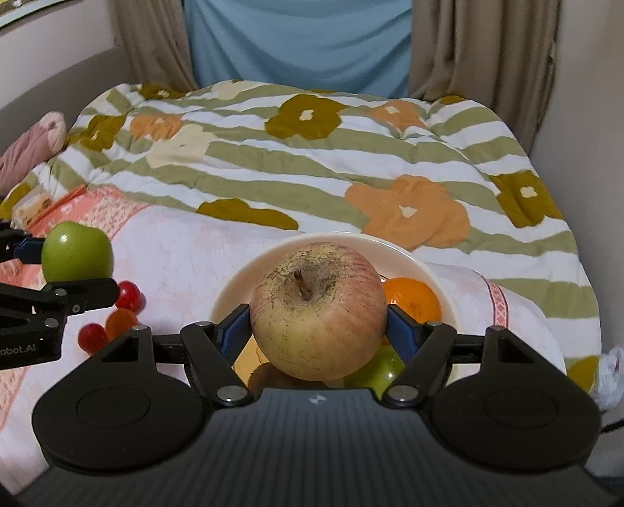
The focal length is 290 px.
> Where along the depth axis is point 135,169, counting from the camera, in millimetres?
782 mm
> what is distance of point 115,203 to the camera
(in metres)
0.369 m
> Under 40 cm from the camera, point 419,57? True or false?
False
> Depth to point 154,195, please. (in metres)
0.697 m
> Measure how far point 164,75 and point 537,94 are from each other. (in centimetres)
181.9 cm
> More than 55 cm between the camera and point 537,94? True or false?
True
